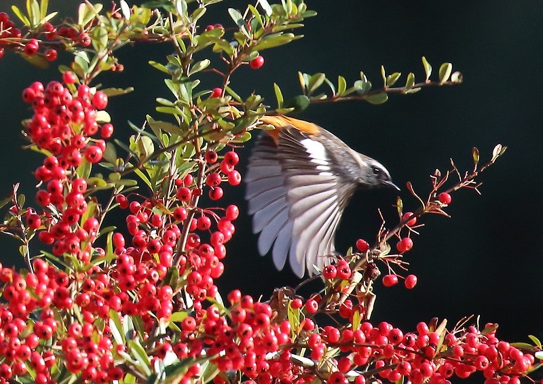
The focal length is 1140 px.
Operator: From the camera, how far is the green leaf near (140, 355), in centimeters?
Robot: Roughly 59.2 cm.
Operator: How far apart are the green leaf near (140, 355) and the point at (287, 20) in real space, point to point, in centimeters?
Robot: Roughly 19.9 cm in a straight line.
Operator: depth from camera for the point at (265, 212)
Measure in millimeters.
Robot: 866 mm.
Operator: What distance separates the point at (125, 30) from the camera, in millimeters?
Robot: Somewhere near 615 mm.
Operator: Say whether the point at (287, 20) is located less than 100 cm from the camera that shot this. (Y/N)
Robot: Y
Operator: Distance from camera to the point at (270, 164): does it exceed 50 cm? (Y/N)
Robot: Y
